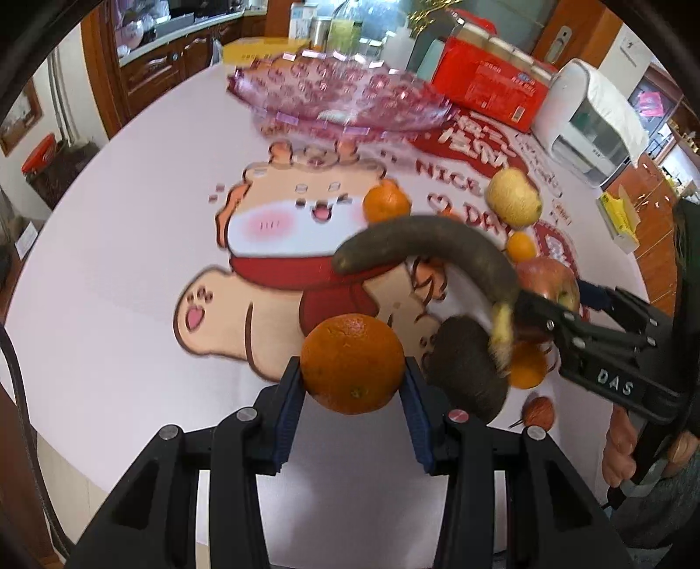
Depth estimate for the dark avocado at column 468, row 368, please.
~14.3 cm.
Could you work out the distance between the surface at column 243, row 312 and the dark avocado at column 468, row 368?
~15.2 cm.
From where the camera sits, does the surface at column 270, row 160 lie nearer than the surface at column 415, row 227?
Nope.
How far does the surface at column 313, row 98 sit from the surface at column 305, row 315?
~33.3 cm.
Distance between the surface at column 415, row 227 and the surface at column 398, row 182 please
~11.6 cm.
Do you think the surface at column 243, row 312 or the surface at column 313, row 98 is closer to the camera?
The surface at column 243, row 312.
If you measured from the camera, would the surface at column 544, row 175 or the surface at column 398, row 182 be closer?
The surface at column 398, row 182.
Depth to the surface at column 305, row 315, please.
~18.7 cm.
